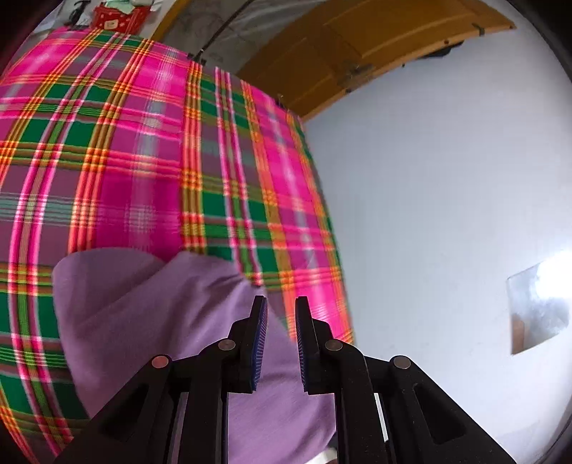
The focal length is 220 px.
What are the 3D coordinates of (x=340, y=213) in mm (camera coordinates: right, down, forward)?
(285, -163, 1106)

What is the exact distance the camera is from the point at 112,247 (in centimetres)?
16.1

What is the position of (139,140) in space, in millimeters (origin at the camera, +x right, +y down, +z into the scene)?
(-179, -129, 206)

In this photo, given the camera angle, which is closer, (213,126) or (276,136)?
(213,126)

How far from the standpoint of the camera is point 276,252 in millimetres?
324

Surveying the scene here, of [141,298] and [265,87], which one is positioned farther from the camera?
[265,87]

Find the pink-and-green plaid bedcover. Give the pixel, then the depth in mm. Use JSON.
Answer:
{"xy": [142, 142], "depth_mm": 209}

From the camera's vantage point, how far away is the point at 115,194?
175 millimetres

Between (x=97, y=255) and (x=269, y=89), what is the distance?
4.493 ft

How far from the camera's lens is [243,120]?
37.2 cm

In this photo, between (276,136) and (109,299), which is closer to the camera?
(109,299)

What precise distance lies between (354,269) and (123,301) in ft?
3.360

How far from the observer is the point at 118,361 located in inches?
5.04

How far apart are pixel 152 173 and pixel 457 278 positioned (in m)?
1.029

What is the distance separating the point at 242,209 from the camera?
0.991 feet

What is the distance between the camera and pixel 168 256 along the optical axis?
0.205 m

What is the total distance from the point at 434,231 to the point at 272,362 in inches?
33.96

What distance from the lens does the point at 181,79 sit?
0.279 metres
